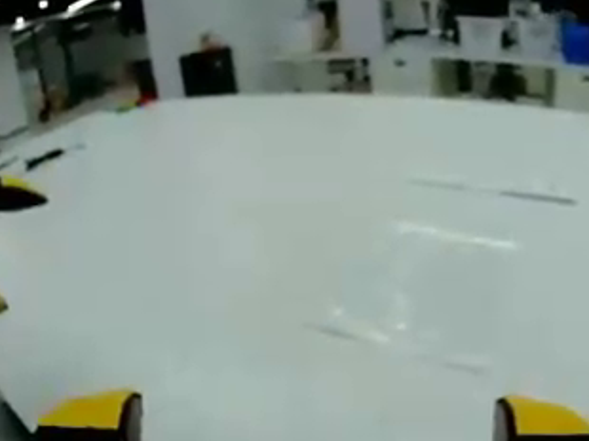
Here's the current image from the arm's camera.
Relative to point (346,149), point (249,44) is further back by 177.2 cm.
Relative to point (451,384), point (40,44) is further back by 391.5 cm.
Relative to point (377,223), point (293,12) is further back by 234.9 cm.
